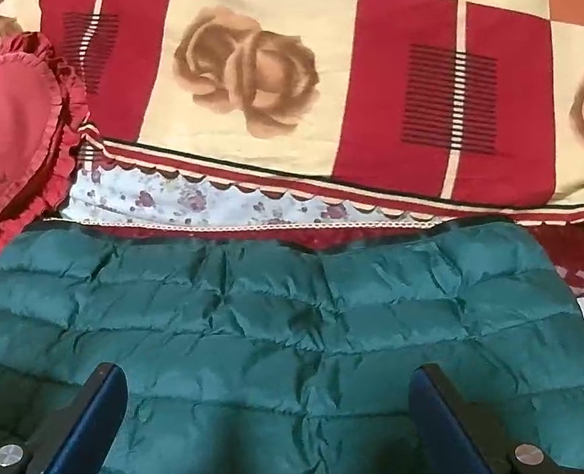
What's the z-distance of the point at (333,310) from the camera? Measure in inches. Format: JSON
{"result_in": 10.0}

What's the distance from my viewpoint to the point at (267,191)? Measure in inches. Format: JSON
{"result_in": 20.4}

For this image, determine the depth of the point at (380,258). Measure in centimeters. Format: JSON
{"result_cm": 27.7}

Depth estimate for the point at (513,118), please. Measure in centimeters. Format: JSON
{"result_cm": 45.4}

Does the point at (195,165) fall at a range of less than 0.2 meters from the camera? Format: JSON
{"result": false}

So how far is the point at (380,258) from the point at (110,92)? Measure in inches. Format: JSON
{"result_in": 18.7}

